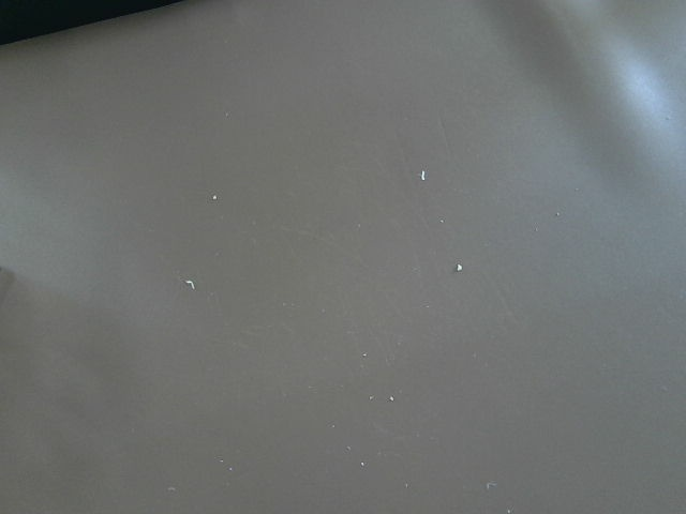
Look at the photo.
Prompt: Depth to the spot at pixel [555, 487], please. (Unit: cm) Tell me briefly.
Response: 29.1 cm from the camera.

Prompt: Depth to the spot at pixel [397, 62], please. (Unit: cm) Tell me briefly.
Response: 38.2 cm from the camera.

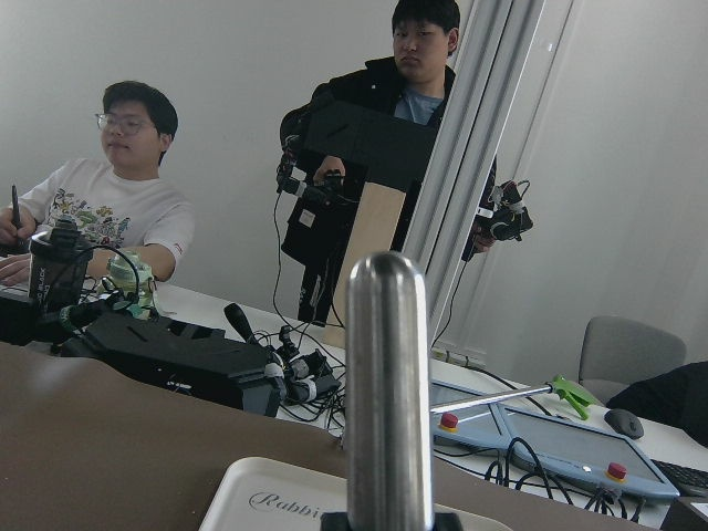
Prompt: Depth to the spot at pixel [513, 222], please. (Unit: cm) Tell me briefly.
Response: 120.8 cm from the camera.

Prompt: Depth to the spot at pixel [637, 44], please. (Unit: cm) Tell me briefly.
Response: 235.3 cm from the camera.

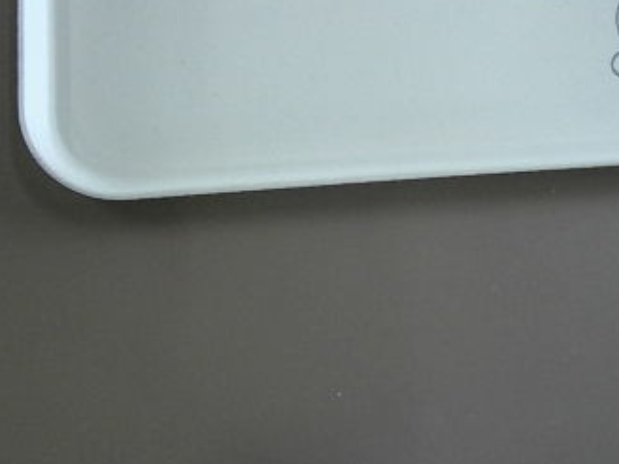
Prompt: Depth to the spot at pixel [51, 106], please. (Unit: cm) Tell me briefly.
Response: 31.1 cm from the camera.

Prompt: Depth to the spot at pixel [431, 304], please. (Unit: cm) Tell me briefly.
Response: 31.3 cm from the camera.

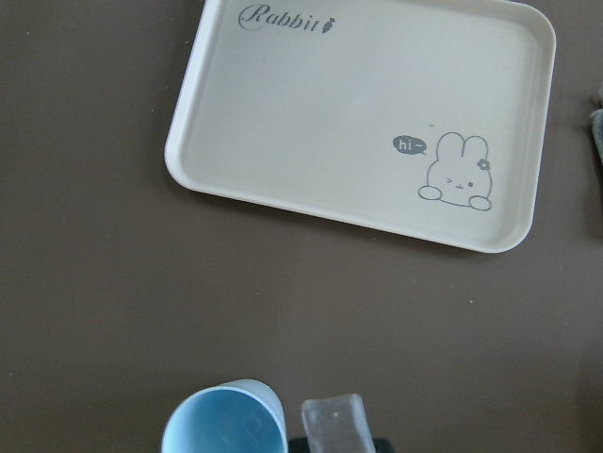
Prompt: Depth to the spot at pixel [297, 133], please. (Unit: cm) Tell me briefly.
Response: 38.0 cm from the camera.

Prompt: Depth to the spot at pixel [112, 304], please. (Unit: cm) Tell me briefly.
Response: 36.4 cm from the camera.

